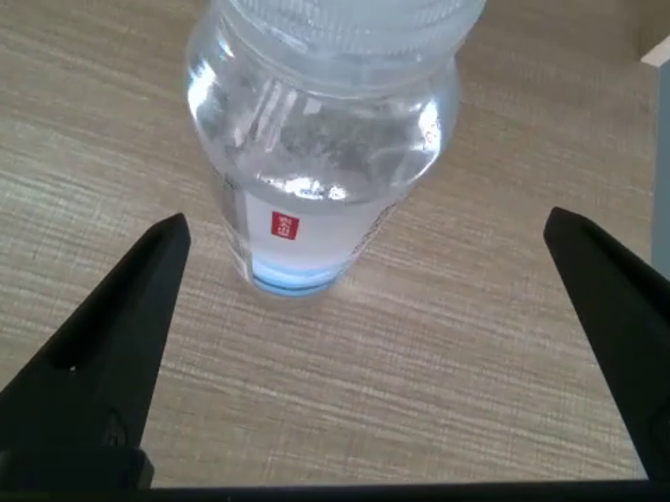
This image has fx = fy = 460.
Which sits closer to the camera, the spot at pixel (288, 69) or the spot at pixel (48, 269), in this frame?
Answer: the spot at pixel (288, 69)
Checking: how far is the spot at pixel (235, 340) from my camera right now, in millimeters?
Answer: 227 mm
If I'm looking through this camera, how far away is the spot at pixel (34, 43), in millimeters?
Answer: 249 mm
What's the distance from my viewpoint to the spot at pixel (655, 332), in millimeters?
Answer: 81 mm
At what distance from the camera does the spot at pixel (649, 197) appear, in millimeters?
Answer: 296 mm
